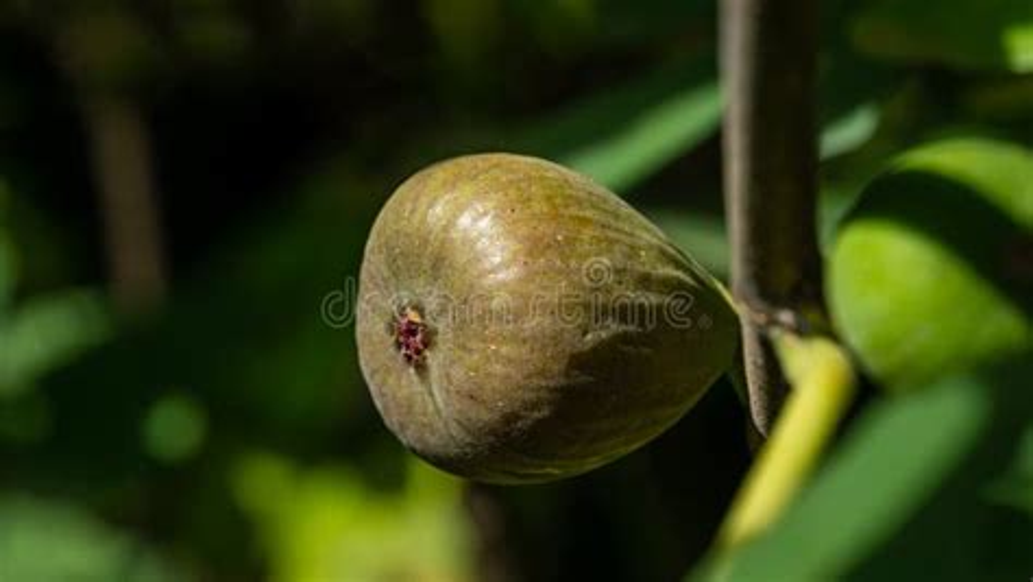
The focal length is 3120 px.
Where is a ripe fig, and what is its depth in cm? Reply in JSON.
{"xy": [532, 321], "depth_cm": 40.3}
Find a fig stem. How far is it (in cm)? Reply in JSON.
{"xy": [792, 434], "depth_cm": 44.1}
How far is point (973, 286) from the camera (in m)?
0.448
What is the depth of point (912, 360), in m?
0.451
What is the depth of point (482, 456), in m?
0.415
